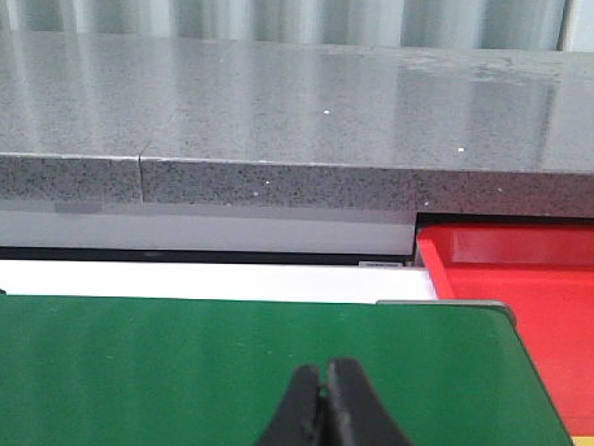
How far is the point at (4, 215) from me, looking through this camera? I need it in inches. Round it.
Roughly 21 in.
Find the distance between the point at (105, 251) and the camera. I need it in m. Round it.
About 0.55 m from the camera.
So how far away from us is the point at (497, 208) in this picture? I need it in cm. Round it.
Roughly 51 cm from the viewpoint.
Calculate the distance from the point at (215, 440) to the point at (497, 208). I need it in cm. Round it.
About 33 cm, straight-line.
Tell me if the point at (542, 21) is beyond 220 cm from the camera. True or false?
false
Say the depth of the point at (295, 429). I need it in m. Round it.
That's 0.09 m.
